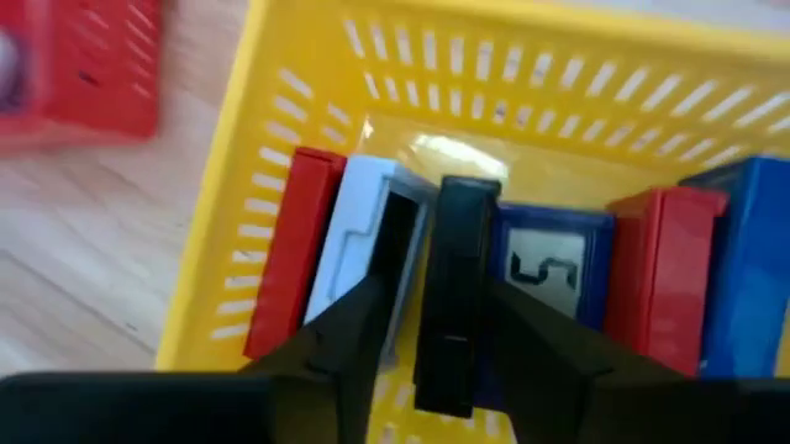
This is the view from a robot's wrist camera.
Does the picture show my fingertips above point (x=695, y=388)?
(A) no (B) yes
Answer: B
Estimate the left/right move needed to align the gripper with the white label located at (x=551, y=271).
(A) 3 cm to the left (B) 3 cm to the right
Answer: B
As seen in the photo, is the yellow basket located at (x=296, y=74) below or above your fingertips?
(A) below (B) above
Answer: B
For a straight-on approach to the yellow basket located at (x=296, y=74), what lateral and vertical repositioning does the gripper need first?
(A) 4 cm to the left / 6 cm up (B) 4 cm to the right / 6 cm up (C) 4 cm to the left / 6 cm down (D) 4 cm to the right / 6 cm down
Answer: A
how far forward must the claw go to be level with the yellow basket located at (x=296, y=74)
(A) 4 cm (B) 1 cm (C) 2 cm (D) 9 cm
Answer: C
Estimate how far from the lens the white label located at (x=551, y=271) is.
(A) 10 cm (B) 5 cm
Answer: A
